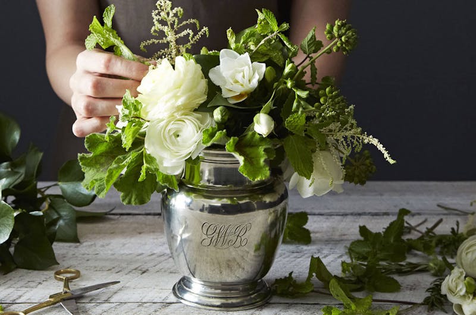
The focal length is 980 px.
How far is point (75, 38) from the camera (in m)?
1.478
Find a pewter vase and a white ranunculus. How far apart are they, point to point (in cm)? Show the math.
Pewter vase: at (224, 232), depth: about 100.4 cm
White ranunculus: at (172, 89), depth: about 94.6 cm
Difference across the image: about 15.1 cm
Depth difference = 100.4 - 94.6 = 5.8 cm
Total distance = sqrt(difference across the image^2 + depth difference^2) = sqrt(15.1^2 + 5.8^2) = 16.2 cm
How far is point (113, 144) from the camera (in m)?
0.991
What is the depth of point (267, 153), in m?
0.959
